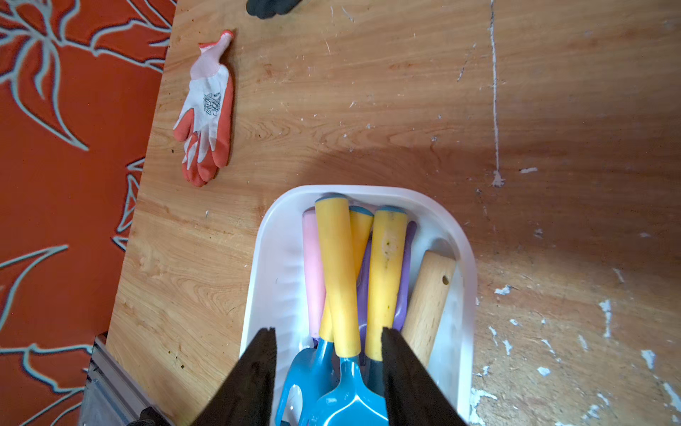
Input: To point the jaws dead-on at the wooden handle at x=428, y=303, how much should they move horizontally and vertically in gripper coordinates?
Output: Right: 68 mm, then down: 49 mm
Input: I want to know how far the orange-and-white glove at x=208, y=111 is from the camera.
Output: 351 mm
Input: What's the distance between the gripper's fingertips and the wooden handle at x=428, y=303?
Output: 106 mm
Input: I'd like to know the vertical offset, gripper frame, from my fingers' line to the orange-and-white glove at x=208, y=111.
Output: Up: 50 mm
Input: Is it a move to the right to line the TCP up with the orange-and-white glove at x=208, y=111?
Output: No
